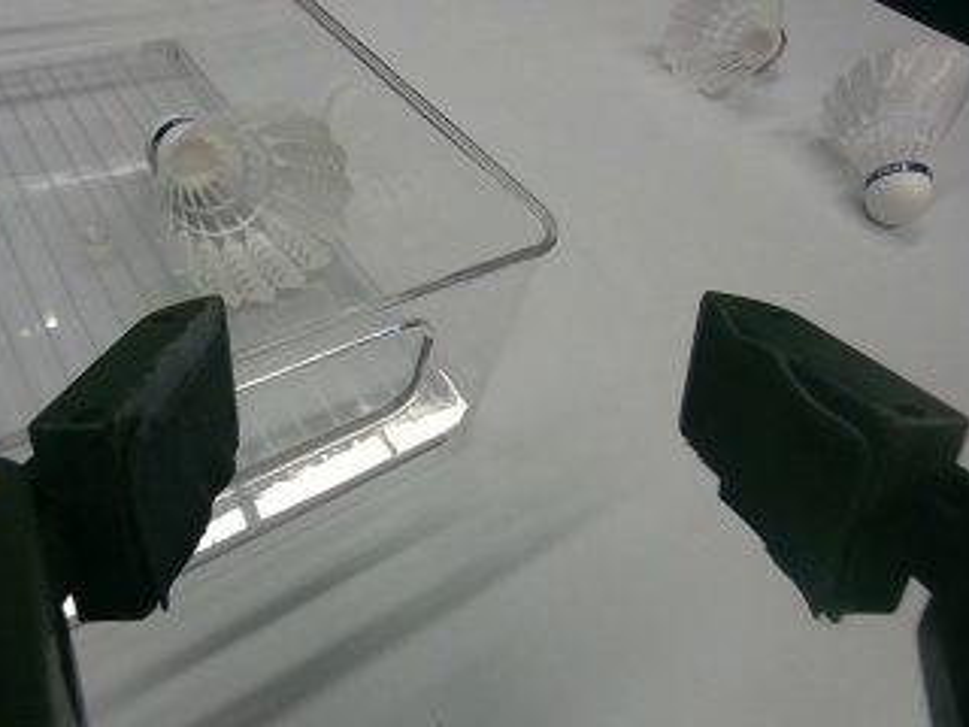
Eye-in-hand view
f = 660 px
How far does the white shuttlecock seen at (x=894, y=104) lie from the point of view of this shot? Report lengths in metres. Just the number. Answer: 0.316
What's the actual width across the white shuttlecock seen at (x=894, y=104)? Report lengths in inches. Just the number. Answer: 2.2
